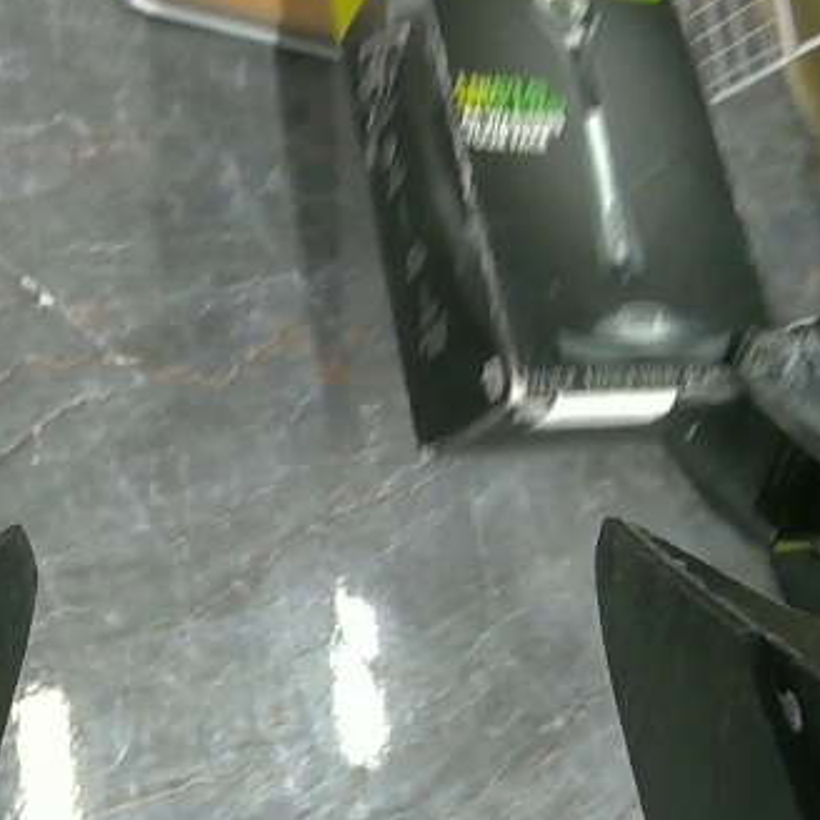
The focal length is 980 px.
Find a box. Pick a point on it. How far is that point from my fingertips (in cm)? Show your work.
Where the fingertips would meet: at (313, 551), depth ~ 14.9 cm
Box: at (573, 286), depth ~ 26.4 cm
Ahead = object depth - fingertip depth = 26.4 - 14.9 = 11.5 cm
Right of the fingertips ~ 6.9 cm
Down from the fingertips ~ -5.7 cm
Straight-line distance = sqrt(ahead**2 + right**2 + down**2) = sqrt(11.5**2 + 6.9**2 + (-5.7)**2) = 14.6 cm
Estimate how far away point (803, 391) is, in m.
0.28
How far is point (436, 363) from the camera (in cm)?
27.4
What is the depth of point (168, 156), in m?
0.35
